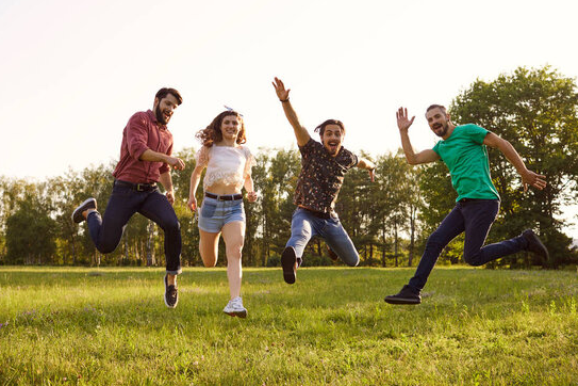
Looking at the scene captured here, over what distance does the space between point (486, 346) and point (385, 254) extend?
191ft

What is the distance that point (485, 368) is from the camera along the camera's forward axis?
5960 mm

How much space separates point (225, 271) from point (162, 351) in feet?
65.6

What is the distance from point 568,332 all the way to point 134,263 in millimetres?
49608

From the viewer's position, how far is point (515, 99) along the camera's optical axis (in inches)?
1062

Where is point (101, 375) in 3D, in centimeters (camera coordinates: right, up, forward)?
(-218, -213, 516)

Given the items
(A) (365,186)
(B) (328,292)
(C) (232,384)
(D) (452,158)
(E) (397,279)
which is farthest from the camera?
(A) (365,186)

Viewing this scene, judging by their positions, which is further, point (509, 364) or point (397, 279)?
point (397, 279)

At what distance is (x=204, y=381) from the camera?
5085 mm

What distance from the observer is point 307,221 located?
587 centimetres

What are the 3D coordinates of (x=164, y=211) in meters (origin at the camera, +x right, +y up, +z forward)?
(-1.63, -0.24, 5.79)

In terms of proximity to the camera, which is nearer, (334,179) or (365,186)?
(334,179)

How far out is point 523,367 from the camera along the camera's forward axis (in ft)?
19.4

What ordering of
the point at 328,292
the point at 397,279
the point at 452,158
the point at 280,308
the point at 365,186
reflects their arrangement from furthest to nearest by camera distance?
1. the point at 365,186
2. the point at 397,279
3. the point at 328,292
4. the point at 280,308
5. the point at 452,158

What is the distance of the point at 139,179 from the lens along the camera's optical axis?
5873 mm

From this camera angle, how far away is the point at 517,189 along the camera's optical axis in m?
24.7

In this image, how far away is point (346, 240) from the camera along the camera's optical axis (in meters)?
6.07

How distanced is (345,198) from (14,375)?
5356cm

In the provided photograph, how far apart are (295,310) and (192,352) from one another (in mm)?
4028

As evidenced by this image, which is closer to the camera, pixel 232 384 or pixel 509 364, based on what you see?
pixel 232 384

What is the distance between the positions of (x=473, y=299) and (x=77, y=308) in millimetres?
9894

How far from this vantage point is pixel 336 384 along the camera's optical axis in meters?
5.06

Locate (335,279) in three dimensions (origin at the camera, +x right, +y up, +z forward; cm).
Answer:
(201, -372, 1896)
